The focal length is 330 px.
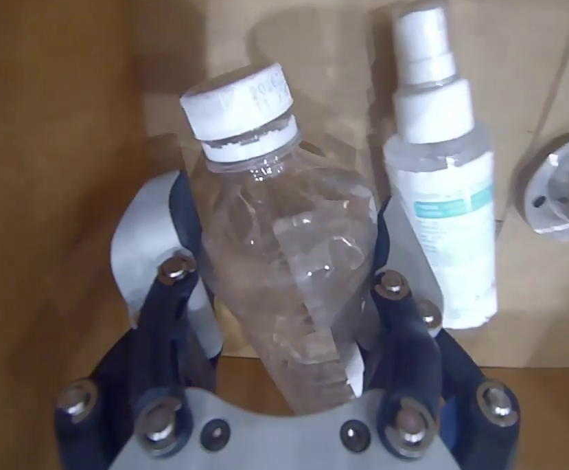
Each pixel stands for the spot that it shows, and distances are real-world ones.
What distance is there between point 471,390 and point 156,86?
16.0 cm

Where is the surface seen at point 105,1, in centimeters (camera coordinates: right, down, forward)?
(-7.0, -9.1, 11.7)

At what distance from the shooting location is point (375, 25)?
0.124 meters

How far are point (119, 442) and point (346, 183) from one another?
0.091 meters

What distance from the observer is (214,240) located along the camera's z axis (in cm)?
11.0

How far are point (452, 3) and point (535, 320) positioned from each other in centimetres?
19.0

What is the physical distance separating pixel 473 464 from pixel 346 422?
28 millimetres

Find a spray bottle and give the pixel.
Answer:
(450, 194)

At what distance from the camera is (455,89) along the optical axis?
12.3 centimetres

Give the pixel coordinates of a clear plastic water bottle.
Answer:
(272,179)

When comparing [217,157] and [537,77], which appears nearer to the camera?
[217,157]

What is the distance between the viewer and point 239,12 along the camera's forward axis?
0.123 meters

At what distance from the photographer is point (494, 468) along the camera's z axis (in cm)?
6.6

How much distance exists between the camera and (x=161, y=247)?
0.105m

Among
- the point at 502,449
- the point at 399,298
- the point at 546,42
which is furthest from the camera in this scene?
the point at 546,42

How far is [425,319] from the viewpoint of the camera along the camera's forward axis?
0.087m

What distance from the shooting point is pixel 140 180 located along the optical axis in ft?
0.522

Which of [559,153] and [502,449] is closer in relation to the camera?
[502,449]

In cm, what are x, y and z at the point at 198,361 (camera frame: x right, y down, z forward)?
(-2.4, 3.4, 9.3)
